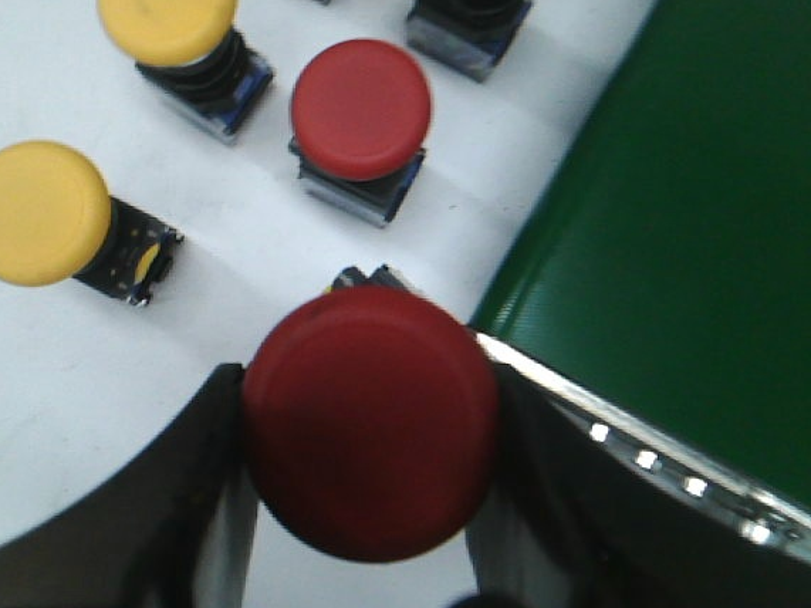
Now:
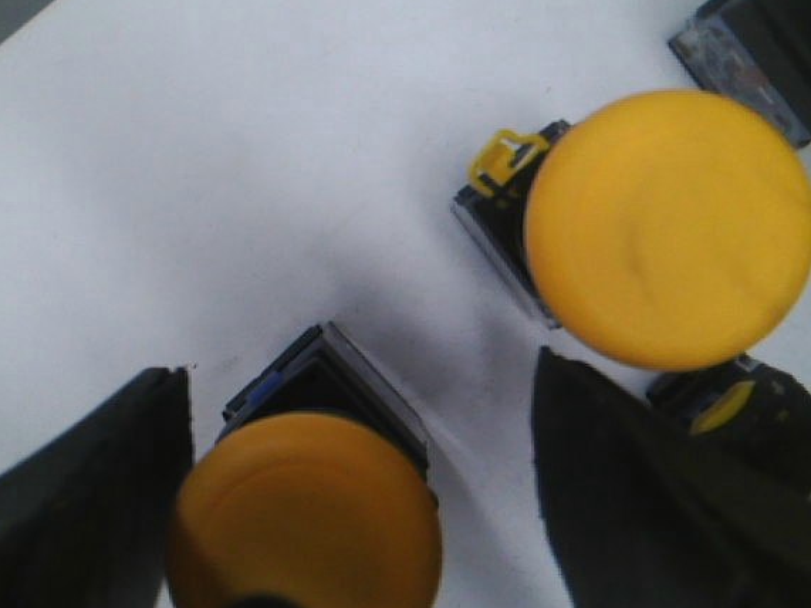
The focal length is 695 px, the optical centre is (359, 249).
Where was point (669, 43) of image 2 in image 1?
out of view
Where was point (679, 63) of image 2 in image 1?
out of view
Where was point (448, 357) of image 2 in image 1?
[192, 188]
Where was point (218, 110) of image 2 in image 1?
[1, 94]
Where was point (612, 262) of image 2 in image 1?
[135, 12]
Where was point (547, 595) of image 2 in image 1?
hidden
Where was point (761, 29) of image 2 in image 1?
out of view
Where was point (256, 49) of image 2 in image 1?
[14, 52]
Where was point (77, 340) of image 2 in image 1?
out of view
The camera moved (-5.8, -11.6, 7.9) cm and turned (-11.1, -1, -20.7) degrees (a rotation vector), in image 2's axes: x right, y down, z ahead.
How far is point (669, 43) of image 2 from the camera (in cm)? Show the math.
In image 1: out of view, so can't triangulate
Depth ≈ 16.4 cm
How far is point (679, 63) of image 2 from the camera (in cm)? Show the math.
In image 1: out of view, so can't triangulate
Depth ≈ 16.6 cm
